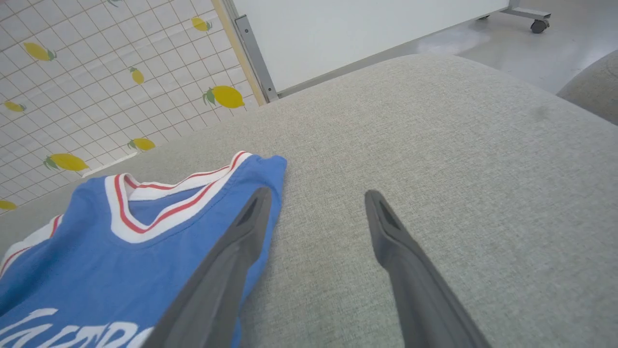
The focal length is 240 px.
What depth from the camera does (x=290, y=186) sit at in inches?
7.65

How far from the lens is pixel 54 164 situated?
0.762 meters

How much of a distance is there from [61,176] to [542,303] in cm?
120.0

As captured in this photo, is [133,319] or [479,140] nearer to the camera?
[133,319]

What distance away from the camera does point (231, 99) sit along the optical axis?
2.571 feet

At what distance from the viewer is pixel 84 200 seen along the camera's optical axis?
0.728ft

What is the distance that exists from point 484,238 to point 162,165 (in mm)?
313

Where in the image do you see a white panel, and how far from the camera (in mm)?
(362, 33), 946 mm

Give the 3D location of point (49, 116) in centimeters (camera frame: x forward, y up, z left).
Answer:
(66.8, 16.5, 77.5)

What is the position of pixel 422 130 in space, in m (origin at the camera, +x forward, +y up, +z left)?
(0.216, 0.038, -0.102)

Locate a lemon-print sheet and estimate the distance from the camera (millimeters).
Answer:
(96, 72), 637 millimeters

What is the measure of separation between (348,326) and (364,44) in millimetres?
1068

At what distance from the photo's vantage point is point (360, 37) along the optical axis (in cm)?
95.4

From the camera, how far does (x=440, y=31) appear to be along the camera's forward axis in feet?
3.382

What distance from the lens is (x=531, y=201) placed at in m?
0.152

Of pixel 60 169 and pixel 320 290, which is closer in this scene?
pixel 320 290

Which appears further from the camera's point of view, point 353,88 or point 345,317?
point 353,88

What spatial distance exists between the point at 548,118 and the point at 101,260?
39.9 centimetres

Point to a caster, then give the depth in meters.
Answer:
[537, 25], 0.978 meters

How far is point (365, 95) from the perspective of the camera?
27.7cm
